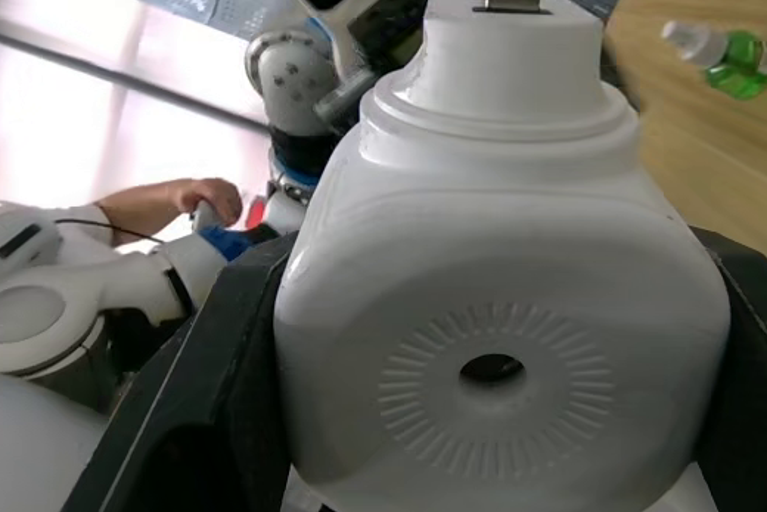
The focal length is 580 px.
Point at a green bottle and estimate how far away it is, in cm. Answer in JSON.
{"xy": [738, 61], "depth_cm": 40.8}
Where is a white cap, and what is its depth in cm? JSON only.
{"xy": [701, 43], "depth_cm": 40.9}
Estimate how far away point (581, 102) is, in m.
0.069
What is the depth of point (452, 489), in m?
0.078
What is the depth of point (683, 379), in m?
0.070
